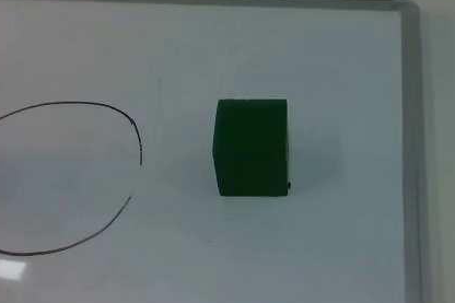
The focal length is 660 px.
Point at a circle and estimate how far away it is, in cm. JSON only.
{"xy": [45, 176], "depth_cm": 48.9}
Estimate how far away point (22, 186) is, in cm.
48.4
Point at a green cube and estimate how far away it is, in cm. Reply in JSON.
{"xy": [249, 147], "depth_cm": 43.1}
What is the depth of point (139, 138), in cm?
51.0
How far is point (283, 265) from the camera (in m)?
0.433
